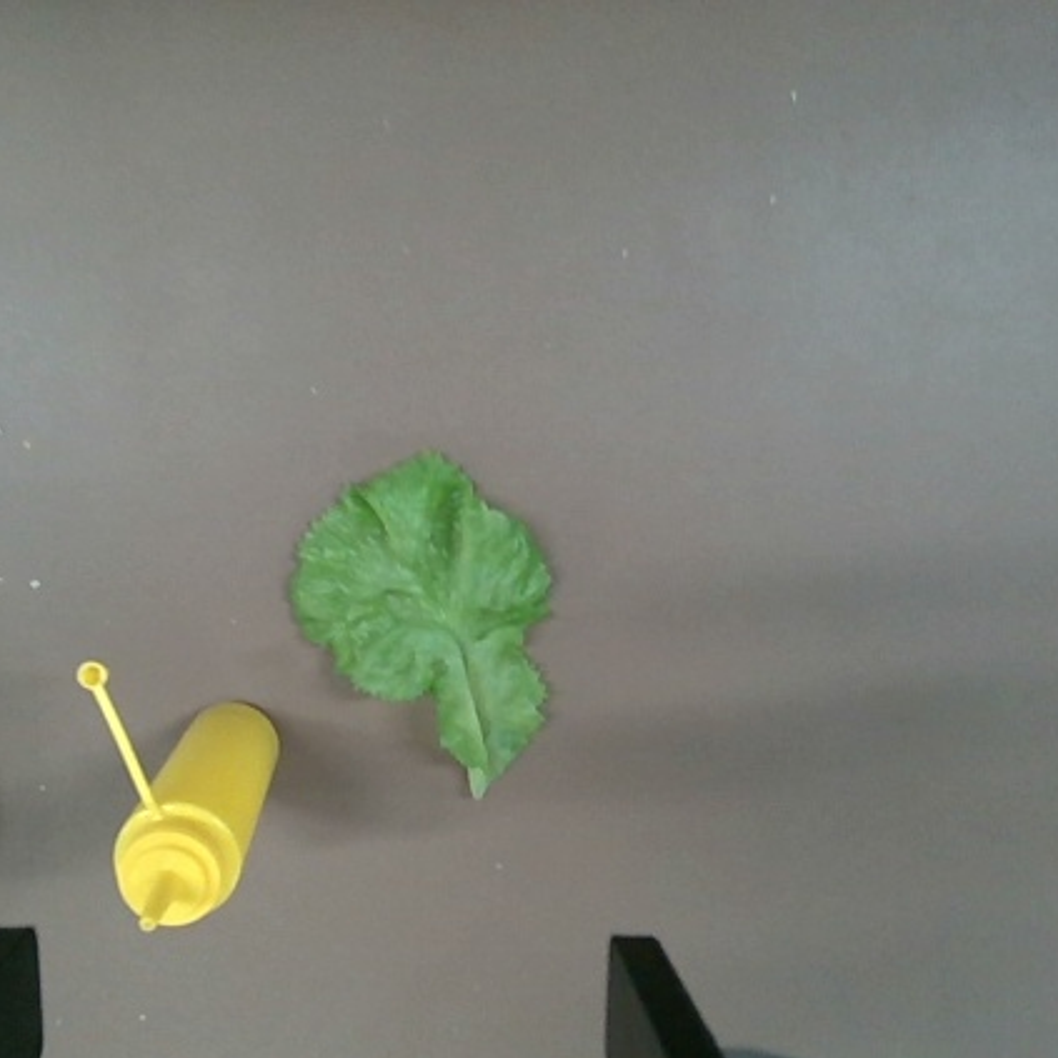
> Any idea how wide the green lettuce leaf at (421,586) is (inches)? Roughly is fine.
I'd say 6 in.
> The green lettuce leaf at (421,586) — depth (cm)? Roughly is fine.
That's 48 cm.
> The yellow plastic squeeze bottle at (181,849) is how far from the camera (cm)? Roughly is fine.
Approximately 35 cm.
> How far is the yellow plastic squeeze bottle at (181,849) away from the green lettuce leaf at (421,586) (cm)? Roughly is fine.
About 18 cm, straight-line.
